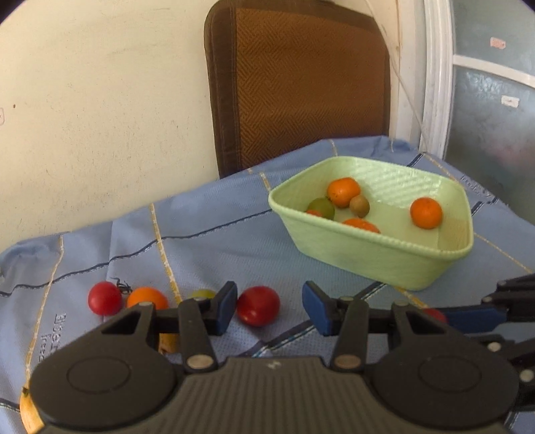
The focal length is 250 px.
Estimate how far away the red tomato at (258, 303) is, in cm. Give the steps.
Physical span ≈ 2.8 cm
Endpoints: (258, 285), (258, 327)
Span in the image = 327 − 285 = 42 px
Depth = focal length × physical span ÷ span in the image = 250 × 2.8 ÷ 42 = 16.7 cm
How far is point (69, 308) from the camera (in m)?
0.17
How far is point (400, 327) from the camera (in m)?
0.07
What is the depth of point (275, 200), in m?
0.22
